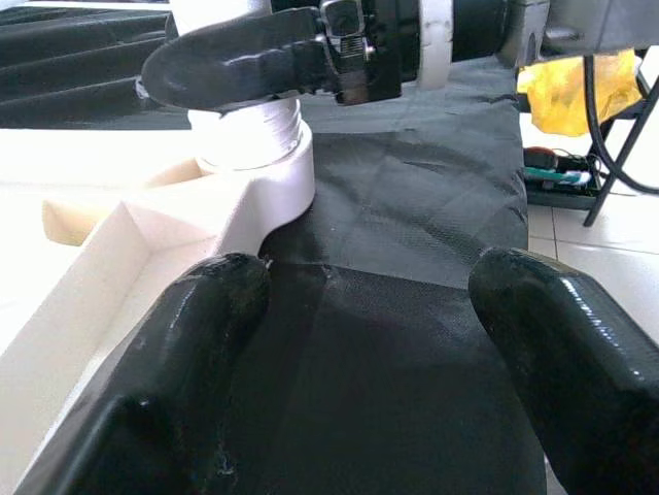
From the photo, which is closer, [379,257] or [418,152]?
[379,257]

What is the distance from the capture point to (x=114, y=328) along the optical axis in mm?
161

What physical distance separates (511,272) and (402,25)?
0.09 m

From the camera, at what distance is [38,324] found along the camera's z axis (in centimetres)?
12.7

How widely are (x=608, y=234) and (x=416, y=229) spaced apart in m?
0.85

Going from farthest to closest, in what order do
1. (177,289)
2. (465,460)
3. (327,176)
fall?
(327,176)
(465,460)
(177,289)

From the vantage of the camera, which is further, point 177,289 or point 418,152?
point 418,152

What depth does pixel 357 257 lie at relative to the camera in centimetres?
18.2

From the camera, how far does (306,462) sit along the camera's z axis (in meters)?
0.12

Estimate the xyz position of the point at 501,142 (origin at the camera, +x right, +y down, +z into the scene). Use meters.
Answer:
(0.095, -0.060, 0.237)

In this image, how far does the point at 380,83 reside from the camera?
0.484ft

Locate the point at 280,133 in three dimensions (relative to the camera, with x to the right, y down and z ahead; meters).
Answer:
(-0.022, -0.047, 0.172)

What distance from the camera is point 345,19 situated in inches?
5.23

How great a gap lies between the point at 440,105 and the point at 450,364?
7.31 inches

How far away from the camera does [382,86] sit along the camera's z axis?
14.9 centimetres

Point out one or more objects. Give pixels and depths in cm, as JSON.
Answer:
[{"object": "black cloth", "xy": [412, 237], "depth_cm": 18.7}]

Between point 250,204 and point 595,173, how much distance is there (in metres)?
0.89

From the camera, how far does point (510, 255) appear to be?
0.296 feet
